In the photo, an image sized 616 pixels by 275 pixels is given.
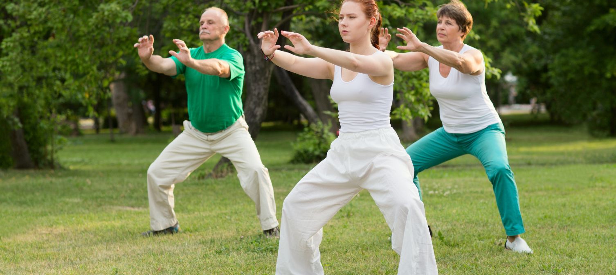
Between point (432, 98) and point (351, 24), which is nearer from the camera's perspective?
point (351, 24)

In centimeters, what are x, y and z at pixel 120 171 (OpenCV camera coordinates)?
(-481, 87, 1664)

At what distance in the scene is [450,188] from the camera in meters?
10.7

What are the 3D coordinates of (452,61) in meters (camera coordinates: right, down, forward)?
(1.10, -0.58, 4.93)

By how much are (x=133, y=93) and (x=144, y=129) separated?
519cm

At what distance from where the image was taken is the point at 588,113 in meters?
27.1

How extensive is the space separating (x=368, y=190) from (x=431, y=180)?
797 cm

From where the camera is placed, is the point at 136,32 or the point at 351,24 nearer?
the point at 351,24

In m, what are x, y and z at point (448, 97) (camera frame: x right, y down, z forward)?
(1.24, -0.36, 5.71)

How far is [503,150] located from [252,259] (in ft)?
7.78

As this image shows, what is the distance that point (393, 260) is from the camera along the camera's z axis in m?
5.53

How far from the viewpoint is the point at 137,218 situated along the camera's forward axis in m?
8.16

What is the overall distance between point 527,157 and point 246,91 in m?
8.01

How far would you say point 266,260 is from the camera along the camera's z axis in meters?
5.60

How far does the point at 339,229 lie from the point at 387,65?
319cm

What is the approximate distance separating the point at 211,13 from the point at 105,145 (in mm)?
25831

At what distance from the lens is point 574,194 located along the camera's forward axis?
948 cm

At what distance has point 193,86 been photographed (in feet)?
21.2

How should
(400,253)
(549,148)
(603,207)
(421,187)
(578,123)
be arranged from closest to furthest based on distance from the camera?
(400,253) → (603,207) → (421,187) → (549,148) → (578,123)

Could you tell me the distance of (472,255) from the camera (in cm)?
562

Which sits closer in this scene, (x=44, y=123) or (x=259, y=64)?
(x=259, y=64)

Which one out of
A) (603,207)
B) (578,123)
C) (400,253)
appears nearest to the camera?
(400,253)

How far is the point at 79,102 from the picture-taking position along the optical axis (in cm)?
3859
